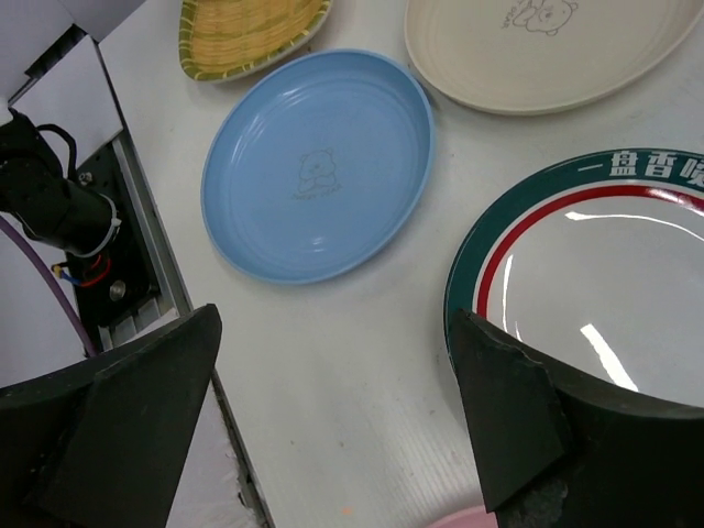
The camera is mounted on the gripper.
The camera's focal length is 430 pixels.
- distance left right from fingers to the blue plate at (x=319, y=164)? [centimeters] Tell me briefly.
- Best guess: 2.2 cm to the left.
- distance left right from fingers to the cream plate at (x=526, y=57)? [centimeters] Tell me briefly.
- Best guess: 13.1 cm to the right.
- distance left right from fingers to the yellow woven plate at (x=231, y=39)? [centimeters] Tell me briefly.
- Best guess: 11.8 cm to the left.
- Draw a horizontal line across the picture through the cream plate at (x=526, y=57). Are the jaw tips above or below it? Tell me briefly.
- In the picture, the jaw tips are below the cream plate at (x=526, y=57).
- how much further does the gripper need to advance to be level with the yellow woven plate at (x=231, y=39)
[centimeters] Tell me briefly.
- About 36.9 cm, forward only.
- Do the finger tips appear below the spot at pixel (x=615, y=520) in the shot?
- No.
